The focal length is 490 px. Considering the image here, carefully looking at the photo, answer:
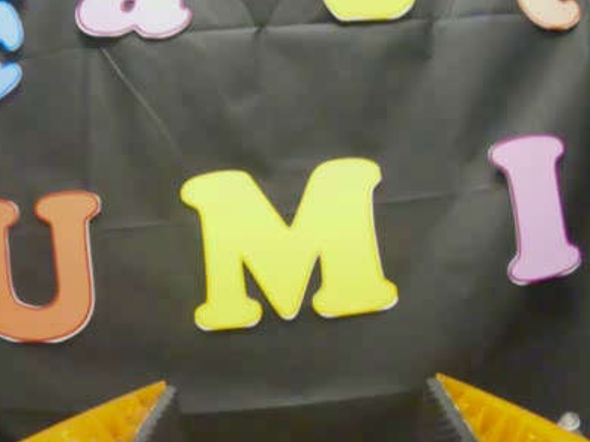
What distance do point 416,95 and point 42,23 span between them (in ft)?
2.685

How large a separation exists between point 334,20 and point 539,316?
778mm

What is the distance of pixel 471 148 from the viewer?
87.9 cm

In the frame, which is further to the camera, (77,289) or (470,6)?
(470,6)

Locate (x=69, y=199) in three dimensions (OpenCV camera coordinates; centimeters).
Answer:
(-41.0, -4.4, 83.2)

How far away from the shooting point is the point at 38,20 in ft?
2.954

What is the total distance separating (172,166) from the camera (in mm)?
856

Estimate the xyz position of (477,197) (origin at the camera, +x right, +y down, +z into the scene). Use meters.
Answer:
(0.332, -0.048, 0.852)

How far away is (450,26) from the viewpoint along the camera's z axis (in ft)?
3.067

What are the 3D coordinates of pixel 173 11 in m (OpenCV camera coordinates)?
(-0.251, -0.493, 0.908)

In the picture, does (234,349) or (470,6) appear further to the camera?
(470,6)

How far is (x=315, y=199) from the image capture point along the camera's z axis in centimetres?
85.4

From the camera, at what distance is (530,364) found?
0.811 m

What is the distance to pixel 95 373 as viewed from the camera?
2.539 ft

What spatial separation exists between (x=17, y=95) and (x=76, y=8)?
25.8cm

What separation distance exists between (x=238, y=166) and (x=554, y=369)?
2.430ft

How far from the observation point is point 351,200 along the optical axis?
0.855 m

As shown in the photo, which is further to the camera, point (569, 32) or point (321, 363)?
point (569, 32)

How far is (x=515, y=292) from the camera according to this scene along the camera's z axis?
0.819 meters

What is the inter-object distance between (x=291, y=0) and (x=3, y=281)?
0.853 meters

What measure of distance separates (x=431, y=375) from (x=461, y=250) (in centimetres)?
25.7
